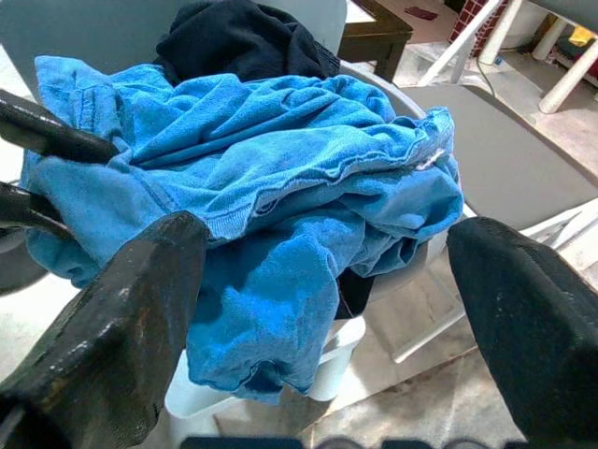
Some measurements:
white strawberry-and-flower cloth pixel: Not in the image.
